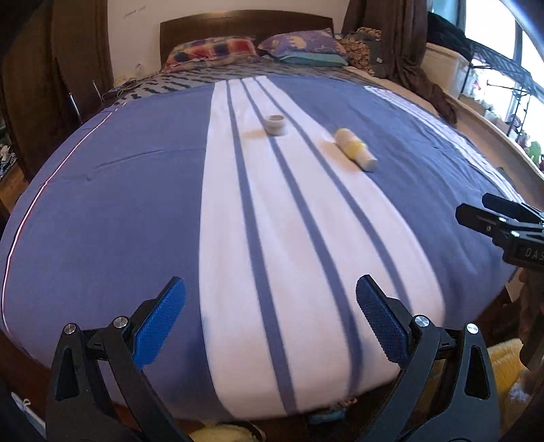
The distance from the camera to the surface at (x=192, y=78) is 33.1 inches.
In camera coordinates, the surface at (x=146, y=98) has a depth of 22.9 inches.
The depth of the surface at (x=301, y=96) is 19.2 inches.
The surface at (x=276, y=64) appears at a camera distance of 42.5 inches.
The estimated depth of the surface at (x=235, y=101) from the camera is 17.8 inches.
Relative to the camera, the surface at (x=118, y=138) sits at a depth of 13.4 inches.
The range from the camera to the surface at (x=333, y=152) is 11.0 inches.
